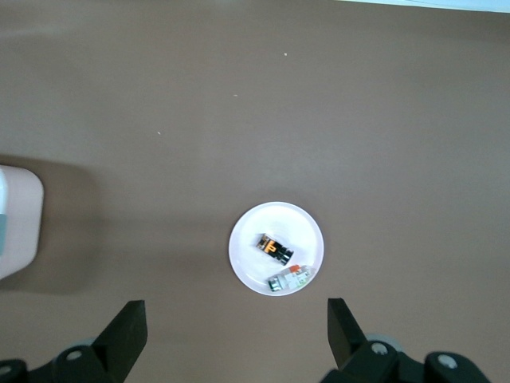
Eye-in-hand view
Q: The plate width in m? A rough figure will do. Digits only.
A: 0.19
